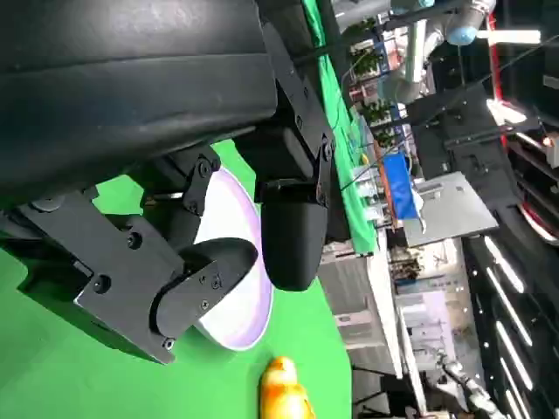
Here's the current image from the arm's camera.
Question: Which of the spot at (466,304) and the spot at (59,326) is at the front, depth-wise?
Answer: That would be the spot at (59,326).

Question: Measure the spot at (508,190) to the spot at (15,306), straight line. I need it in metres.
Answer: About 3.11 m, straight-line.

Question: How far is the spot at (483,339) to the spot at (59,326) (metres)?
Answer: Close to 5.42 m.

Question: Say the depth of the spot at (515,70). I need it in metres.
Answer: Depth: 4.23 m.

